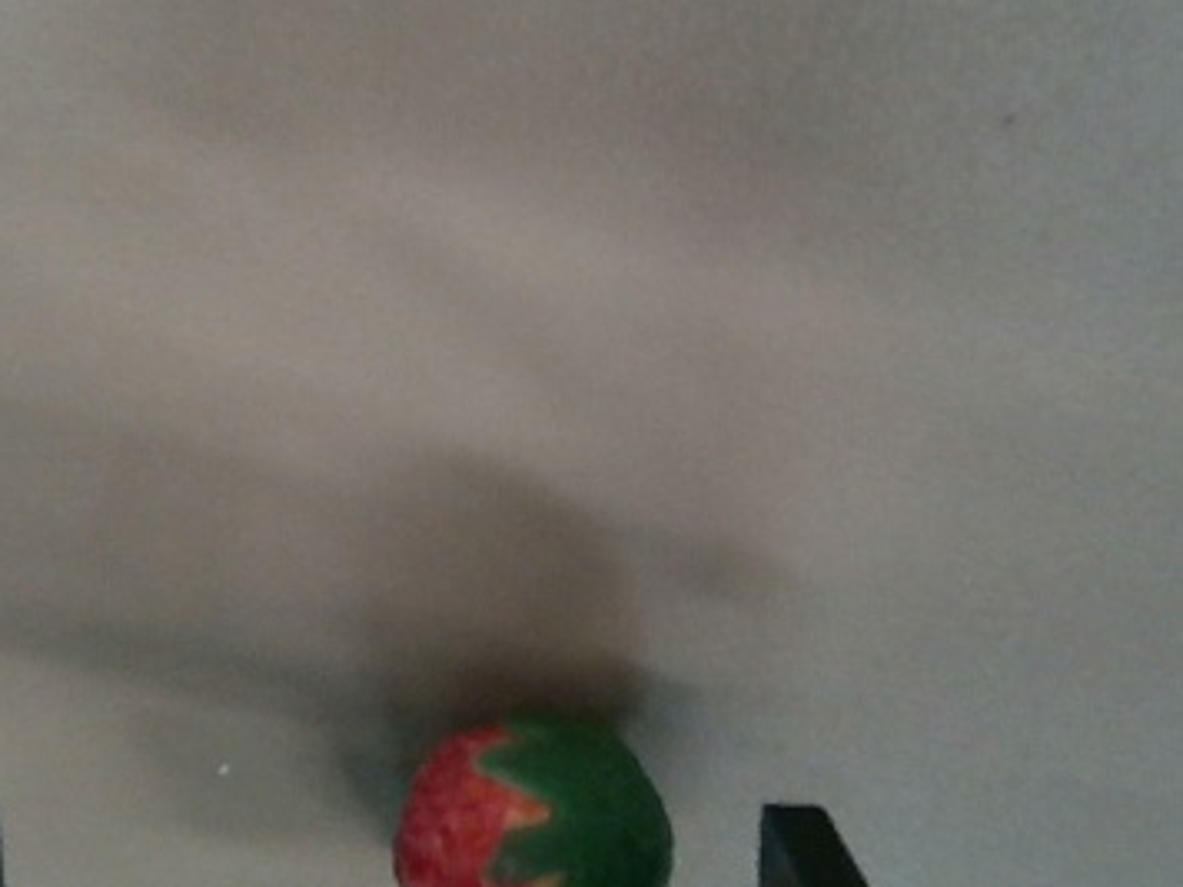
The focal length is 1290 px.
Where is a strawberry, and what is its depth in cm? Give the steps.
Position in the image: (530, 842)
Edge pixels: (397, 860), (669, 860)
Size in the image = 669 - 397 = 272 px
Actual size ≈ 3.2 cm
Distance from the camera = focal length * actual size / size in the image = 1290 * 3.2 / 272 = 15.2 cm
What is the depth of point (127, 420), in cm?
14.4
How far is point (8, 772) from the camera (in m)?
0.173
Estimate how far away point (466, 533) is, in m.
0.148
